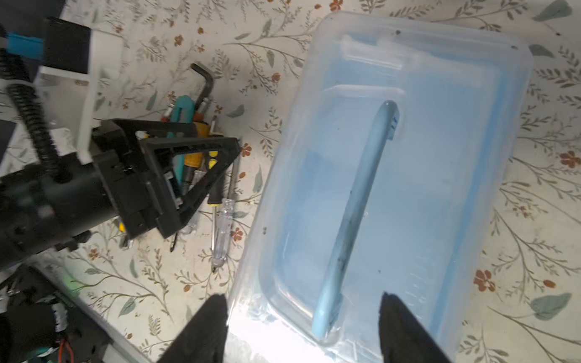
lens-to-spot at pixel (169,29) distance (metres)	0.415
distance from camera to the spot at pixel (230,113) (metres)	0.367
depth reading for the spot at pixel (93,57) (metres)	0.199
